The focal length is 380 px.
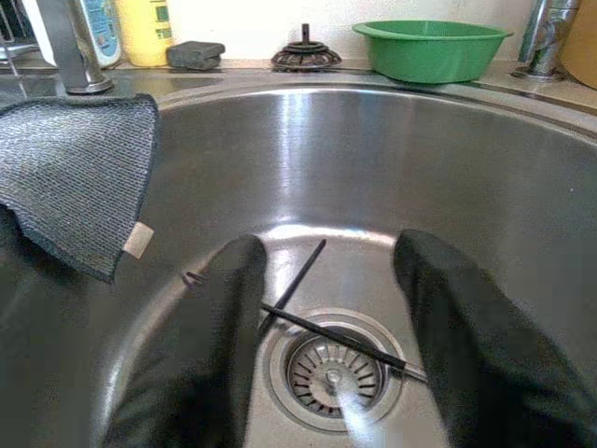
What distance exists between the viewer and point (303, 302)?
0.386 metres

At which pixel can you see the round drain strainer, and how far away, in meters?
(328, 370), 0.345 meters

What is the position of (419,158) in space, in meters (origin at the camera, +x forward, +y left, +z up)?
(0.371, -0.117, 0.060)

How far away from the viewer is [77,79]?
313 millimetres

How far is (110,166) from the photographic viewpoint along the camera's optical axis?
0.272m

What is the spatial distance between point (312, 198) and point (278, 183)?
4.3 centimetres

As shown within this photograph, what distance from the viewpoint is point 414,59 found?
349 millimetres

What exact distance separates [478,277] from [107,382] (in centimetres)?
33.5

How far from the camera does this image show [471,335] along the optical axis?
0.061m

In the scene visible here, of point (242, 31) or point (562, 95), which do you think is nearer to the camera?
point (562, 95)

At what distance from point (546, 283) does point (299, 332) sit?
0.708ft

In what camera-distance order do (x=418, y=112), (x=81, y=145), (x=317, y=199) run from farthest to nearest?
1. (x=317, y=199)
2. (x=418, y=112)
3. (x=81, y=145)

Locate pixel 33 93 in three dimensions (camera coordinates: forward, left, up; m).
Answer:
(0.338, 0.237, 0.112)

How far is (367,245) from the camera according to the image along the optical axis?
427 mm

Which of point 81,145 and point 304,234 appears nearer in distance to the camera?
point 81,145

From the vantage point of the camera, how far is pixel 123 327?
1.095 ft

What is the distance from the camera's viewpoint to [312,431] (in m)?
0.303

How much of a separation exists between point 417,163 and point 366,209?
7.5cm
